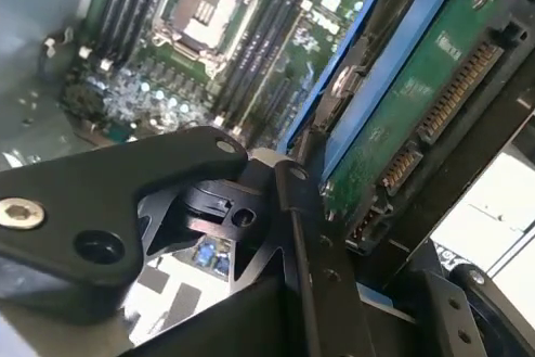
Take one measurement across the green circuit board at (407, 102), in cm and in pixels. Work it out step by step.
Actual span ~ 6.1 cm
Endpoints: (335, 212), (473, 5)
Span in the image = sqrt((473 - 335)**2 + (212 - 5)**2) = 249 px
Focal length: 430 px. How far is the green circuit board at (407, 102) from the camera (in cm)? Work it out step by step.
Distance = focal length * actual span / span in the image = 430 * 6.1 / 249 = 10.5 cm
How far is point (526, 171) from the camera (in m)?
0.31
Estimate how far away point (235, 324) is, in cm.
7.0
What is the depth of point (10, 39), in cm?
30.3
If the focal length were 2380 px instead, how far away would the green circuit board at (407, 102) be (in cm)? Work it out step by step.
Distance = focal length * actual span / span in the image = 2380 * 6.1 / 249 = 58.3 cm
